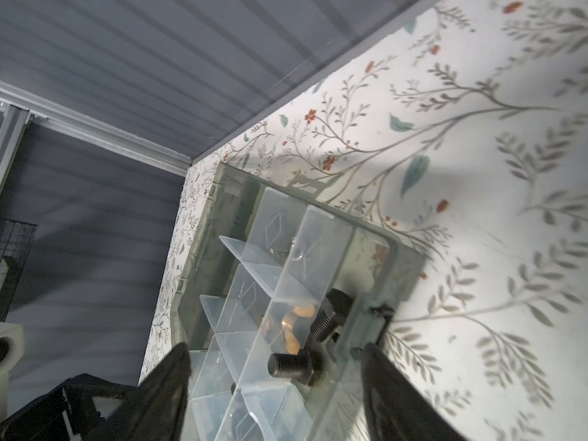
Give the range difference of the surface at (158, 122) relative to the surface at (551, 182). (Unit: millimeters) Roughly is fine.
411 mm more distance.
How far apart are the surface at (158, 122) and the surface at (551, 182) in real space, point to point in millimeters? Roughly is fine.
About 634 mm apart.
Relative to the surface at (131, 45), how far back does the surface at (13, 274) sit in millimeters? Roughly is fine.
Roughly 66 mm.
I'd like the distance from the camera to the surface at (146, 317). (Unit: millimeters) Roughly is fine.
Somewhere near 670 mm.
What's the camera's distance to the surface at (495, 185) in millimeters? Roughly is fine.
Estimated at 152 mm.
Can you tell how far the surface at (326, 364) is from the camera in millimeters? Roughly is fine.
The depth is 205 mm.
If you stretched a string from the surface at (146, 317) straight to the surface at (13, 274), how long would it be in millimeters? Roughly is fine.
324 mm
